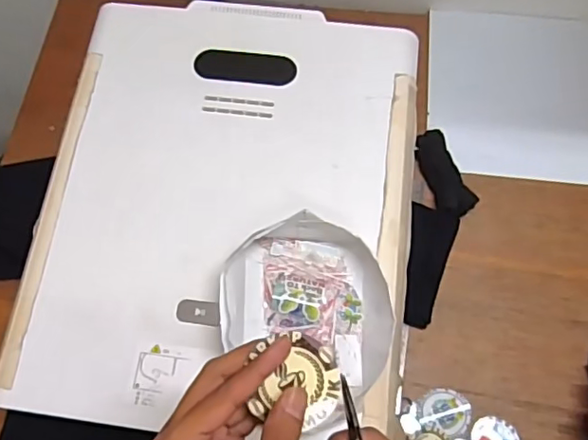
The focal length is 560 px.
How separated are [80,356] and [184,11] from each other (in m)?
0.439

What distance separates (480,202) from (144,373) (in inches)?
19.92

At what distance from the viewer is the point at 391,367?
558mm

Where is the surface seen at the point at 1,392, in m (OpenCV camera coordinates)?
(-0.292, 0.171, 0.527)

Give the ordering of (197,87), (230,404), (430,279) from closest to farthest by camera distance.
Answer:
1. (230,404)
2. (197,87)
3. (430,279)

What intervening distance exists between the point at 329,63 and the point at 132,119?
0.798 ft

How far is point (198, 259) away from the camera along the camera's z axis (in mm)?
580

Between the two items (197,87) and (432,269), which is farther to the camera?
(432,269)

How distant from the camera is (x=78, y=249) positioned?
1.905ft

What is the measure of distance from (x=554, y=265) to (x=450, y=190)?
0.167m

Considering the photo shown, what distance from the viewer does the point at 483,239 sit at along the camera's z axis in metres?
0.776

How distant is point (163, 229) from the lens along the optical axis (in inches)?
23.37

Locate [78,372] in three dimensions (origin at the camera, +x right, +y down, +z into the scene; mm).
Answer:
(-215, 152, 534)

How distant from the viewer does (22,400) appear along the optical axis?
52.7cm

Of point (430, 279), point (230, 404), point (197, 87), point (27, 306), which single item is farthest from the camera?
point (430, 279)

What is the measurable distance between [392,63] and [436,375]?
0.389 meters

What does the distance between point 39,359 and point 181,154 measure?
10.58 inches

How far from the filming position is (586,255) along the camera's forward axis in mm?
778

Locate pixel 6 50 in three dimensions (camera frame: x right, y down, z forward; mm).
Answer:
(-856, -503, 1618)

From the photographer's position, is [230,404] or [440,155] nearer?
[230,404]

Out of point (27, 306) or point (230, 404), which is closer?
point (230, 404)

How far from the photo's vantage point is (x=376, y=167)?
0.629 meters

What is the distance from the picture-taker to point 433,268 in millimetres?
759
